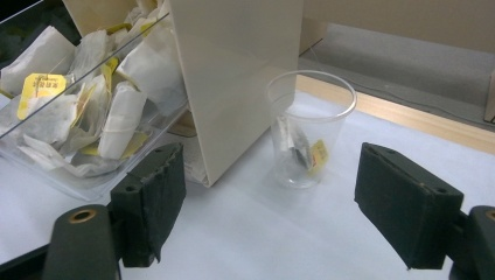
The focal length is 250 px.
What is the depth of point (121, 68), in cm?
13.0
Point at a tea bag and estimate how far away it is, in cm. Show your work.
Location: (130, 99)
Edges: (111, 157), (133, 86)
Size in pixels = sqrt((133 - 111)^2 + (157 - 86)^2) = 74 px
Actual size: about 4.1 cm
Distance from the camera = focal length * actual size / size in pixels = 250 * 4.1 / 74 = 13.9 cm
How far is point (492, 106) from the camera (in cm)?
129.6
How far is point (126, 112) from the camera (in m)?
0.137
